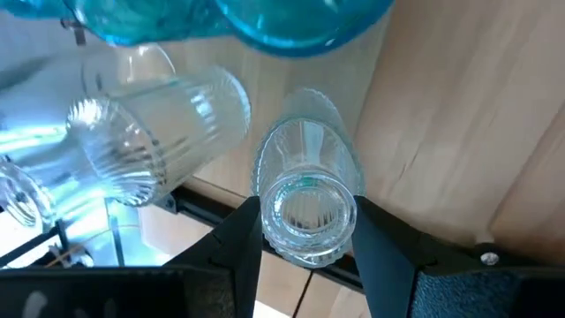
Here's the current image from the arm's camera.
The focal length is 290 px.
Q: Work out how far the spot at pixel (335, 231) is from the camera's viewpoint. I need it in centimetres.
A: 10.3 centimetres
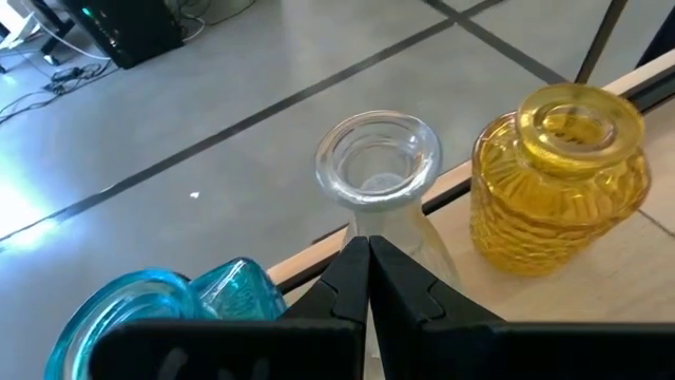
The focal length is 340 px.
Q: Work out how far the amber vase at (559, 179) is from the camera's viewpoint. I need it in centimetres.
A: 14.6 centimetres
